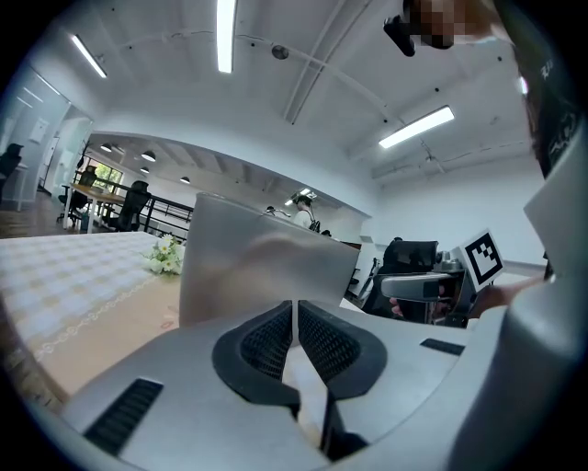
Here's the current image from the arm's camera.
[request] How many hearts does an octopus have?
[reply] An octopus has three hearts.
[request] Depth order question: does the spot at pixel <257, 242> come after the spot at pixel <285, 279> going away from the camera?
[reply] no
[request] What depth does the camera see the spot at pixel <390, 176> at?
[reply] 3.48 m
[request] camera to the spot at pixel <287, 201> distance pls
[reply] 6.41 m
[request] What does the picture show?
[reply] A fisheye view past black gripper fingers shows a table with a checkered cloth, a large pale grey panel-like object, and an office with chairs and ceiling lights.
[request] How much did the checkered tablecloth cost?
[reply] I can't tell the tablecloth's price from the photo.
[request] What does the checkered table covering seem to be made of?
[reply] Fabric, or something like it.
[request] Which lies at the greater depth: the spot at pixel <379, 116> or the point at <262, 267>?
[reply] the spot at pixel <379, 116>
